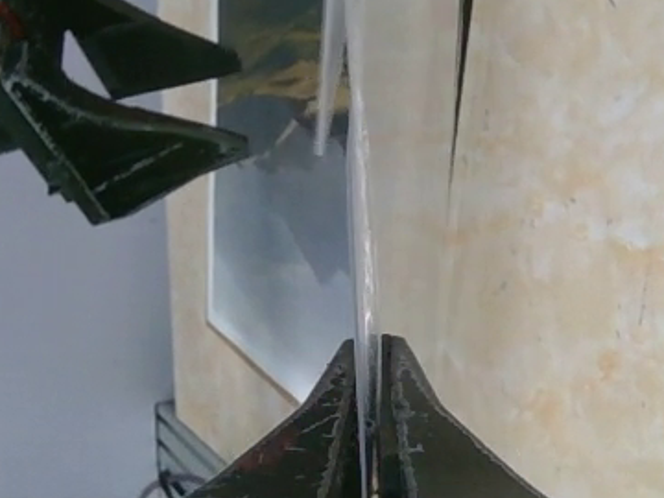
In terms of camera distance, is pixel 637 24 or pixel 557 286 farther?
pixel 557 286

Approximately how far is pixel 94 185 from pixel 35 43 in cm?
7.3

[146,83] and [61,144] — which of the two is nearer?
[61,144]

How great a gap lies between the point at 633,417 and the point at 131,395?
684mm

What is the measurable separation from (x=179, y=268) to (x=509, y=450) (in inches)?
18.97

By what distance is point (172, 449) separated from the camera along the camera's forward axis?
88.5 cm

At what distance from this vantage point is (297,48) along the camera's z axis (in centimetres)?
54.7

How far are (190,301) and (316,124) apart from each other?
1.023 ft

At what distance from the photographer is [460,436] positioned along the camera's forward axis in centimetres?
9.5

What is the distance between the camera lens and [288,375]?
23.75 inches

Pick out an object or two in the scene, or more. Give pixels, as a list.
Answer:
- thin sheet (367,161)

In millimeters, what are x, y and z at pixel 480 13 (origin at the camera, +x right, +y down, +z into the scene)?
(73, -115, 384)

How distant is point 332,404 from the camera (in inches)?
4.17

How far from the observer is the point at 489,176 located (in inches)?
15.35

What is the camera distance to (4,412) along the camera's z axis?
2.771 ft

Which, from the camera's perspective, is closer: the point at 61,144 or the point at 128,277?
the point at 61,144

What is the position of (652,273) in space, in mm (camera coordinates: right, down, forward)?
(128, 10, 308)

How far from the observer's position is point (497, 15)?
0.37m
